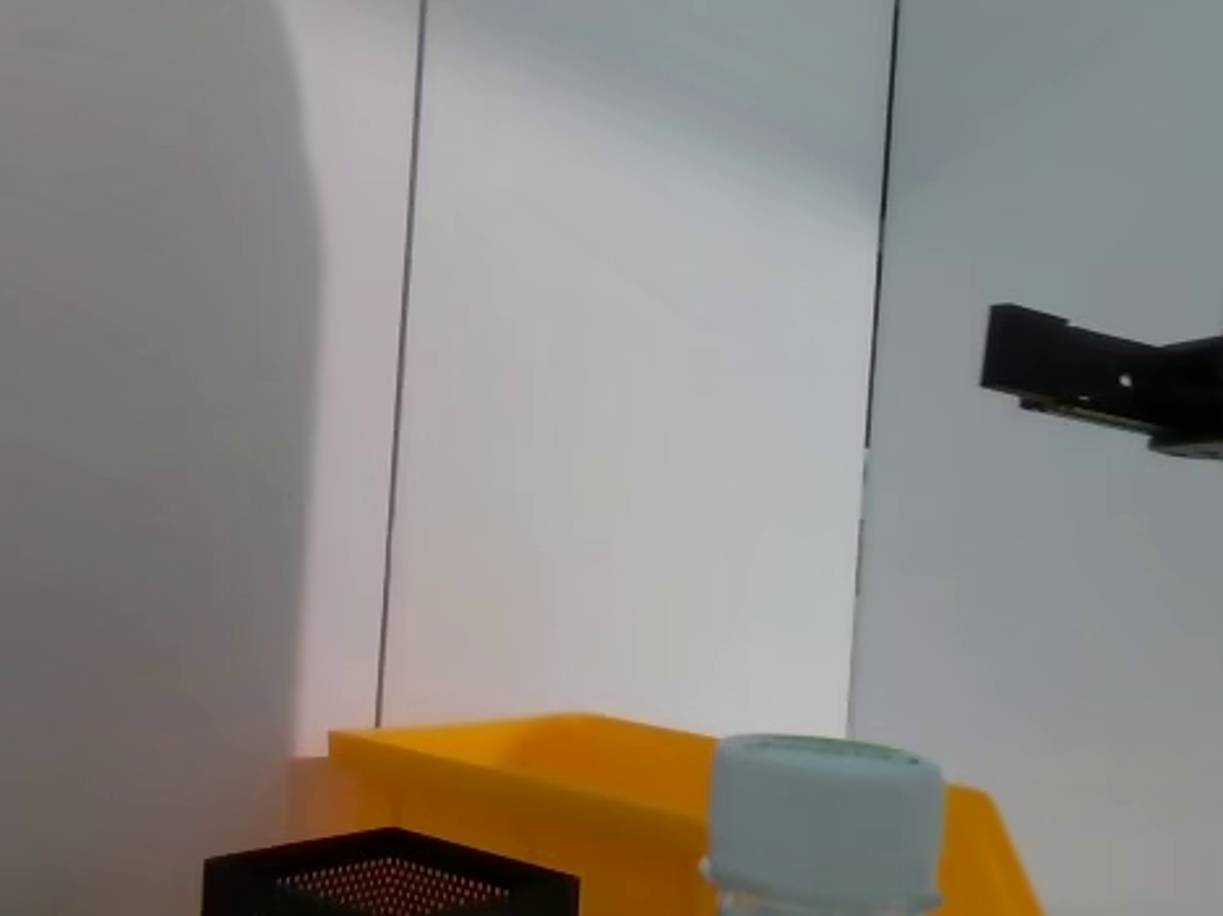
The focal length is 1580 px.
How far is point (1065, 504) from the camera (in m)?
0.84
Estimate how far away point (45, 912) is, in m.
0.49
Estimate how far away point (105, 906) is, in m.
0.51
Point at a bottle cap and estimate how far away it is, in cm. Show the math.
Pixel: (820, 818)
Edges: (710, 813), (941, 829)
Apparent size = sqrt((941 - 710)**2 + (829 - 813)**2) = 232 px
Real size ~ 3.1 cm
Distance = focal length * real size / apparent size = 1580 * 3.1 / 232 = 21.1 cm
